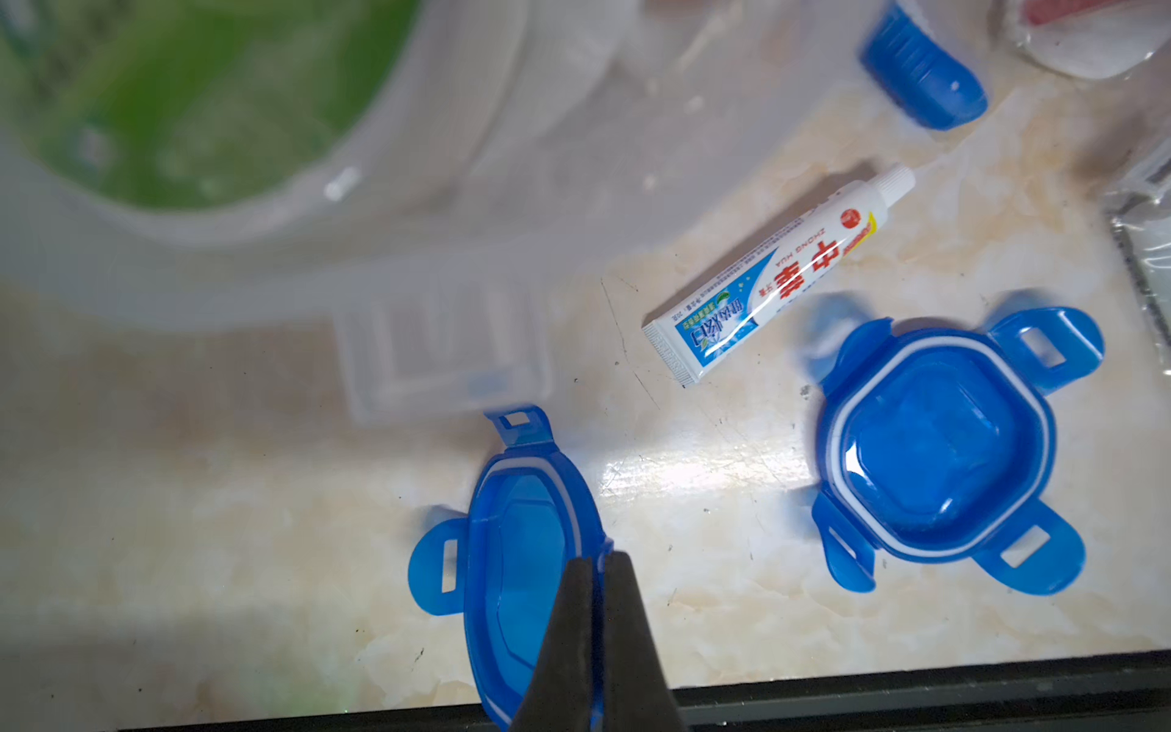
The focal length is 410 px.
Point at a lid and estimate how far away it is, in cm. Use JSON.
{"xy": [937, 423], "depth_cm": 16.4}
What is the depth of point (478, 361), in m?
0.166
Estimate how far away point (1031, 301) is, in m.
0.160
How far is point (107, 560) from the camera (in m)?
0.180
